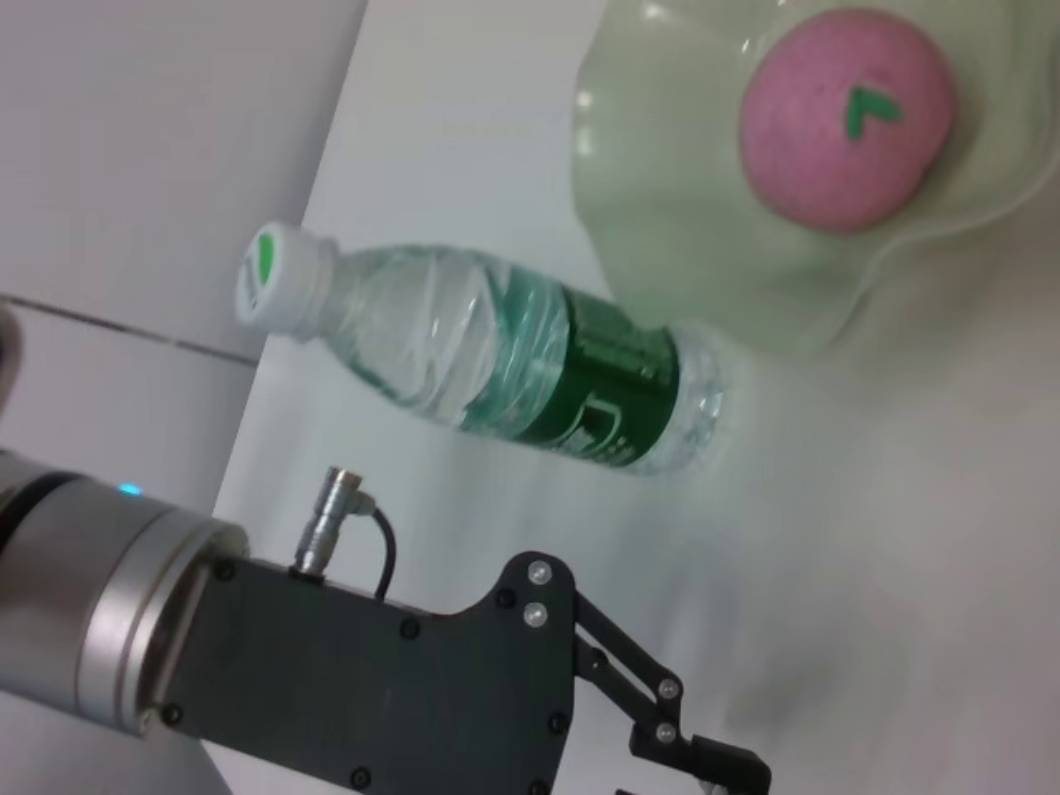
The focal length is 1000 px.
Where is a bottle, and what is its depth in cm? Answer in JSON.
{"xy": [497, 365], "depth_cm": 32.1}
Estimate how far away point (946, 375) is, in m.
0.311
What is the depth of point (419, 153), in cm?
64.3
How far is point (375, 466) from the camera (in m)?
0.591
